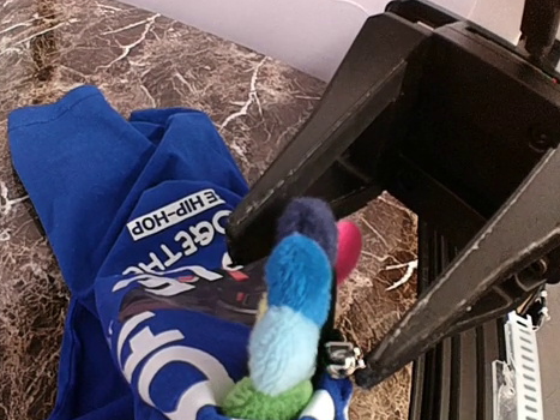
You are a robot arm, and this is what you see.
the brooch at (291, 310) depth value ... 2.7 in
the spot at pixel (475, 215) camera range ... 5.0 in
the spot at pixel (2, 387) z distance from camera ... 7.1 in
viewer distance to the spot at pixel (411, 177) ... 5.5 in
